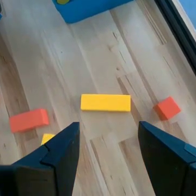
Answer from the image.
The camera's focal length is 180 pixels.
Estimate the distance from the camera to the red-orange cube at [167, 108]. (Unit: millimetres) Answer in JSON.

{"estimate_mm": 297}

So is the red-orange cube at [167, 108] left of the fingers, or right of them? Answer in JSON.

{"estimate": "right"}

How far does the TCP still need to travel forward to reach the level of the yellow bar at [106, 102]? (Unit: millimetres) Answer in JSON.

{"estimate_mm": 203}

